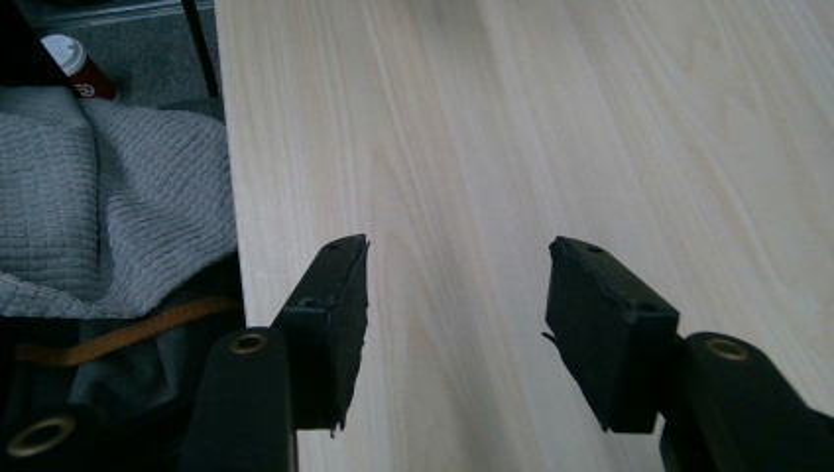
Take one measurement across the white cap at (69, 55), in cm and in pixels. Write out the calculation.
Real size ~ 8.0 cm
Edges: (54, 35), (79, 67)
Apparent size = sqrt((79 - 54)**2 + (67 - 35)**2) = 41 px
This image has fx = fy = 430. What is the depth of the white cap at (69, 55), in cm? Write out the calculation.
Distance = focal length * real size / apparent size = 430 * 8.0 / 41 = 83.9 cm
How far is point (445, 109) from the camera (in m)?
0.21
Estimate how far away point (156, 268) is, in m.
0.25
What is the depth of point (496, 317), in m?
0.18
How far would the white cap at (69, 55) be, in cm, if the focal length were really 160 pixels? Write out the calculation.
Distance = focal length * real size / apparent size = 160 * 8.0 / 41 = 31.2 cm
